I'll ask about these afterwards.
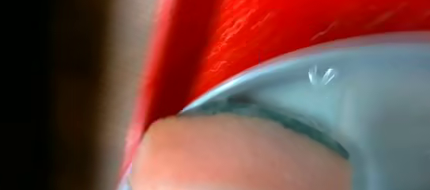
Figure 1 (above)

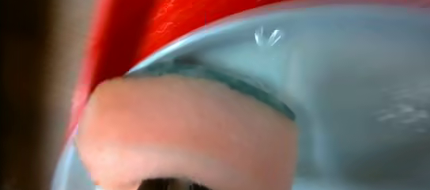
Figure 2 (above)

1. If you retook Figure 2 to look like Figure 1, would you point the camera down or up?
Up
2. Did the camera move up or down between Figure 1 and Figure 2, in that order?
Down
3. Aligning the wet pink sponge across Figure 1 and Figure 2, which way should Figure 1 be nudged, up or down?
Up
